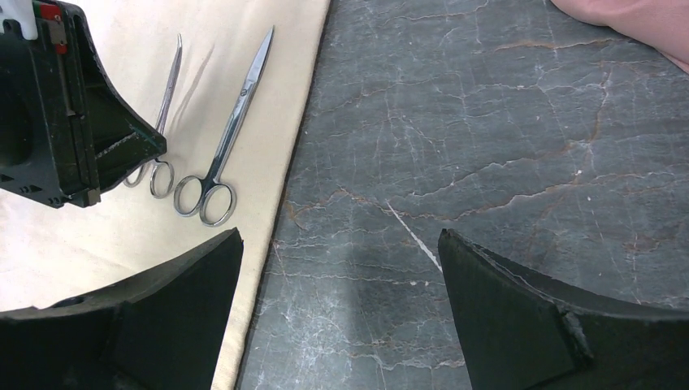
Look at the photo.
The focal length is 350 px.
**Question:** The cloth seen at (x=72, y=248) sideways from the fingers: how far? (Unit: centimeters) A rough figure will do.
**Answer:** left 22 centimeters

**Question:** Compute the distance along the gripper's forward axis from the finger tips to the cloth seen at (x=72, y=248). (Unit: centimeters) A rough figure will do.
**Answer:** roughly 6 centimeters

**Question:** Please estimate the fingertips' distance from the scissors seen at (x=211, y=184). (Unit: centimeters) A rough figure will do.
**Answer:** roughly 14 centimeters

